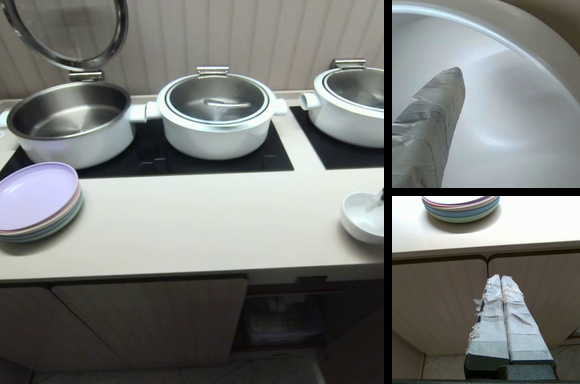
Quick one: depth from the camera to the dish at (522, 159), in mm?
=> 148 mm.
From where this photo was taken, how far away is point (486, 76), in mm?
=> 151 mm.
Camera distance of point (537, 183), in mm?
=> 139 mm.
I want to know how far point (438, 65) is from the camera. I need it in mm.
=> 144 mm.
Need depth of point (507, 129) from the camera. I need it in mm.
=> 152 mm.
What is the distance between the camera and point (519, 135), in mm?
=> 150 mm.
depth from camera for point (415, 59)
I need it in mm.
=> 140 mm.
